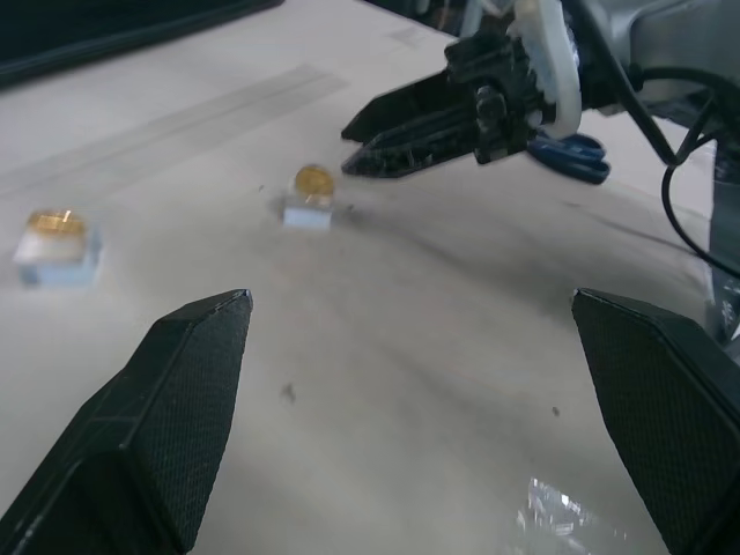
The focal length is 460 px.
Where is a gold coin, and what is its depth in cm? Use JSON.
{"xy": [50, 222], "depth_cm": 21.9}
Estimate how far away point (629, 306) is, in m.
0.08
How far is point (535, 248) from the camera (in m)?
0.31
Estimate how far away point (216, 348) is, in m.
0.08
